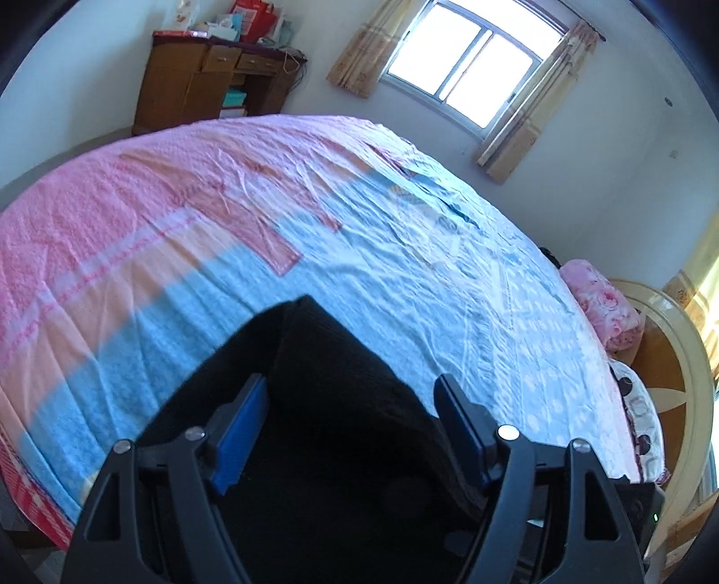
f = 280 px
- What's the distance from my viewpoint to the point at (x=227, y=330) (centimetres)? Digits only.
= 16.9
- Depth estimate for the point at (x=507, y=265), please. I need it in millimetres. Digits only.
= 637
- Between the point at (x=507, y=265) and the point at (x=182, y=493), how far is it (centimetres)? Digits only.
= 76.1
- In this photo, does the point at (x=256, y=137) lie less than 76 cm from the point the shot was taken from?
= yes
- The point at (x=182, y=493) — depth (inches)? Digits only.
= 1.6
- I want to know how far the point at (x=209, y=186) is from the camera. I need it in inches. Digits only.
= 9.6
